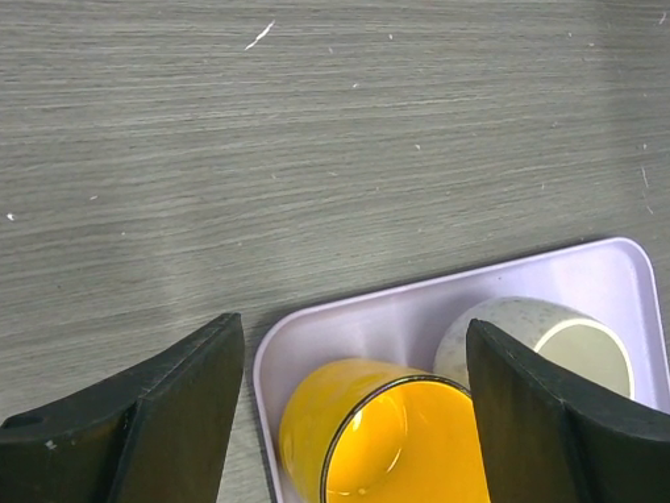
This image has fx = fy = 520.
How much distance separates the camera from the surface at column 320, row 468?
Approximately 0.202 m.

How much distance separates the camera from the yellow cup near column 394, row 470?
Approximately 0.284 m.

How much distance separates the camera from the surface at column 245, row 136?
Approximately 0.288 m.

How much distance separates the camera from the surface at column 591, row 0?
Approximately 0.387 m.

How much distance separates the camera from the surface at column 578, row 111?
Approximately 0.376 m.

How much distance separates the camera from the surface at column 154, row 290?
Approximately 0.267 m.

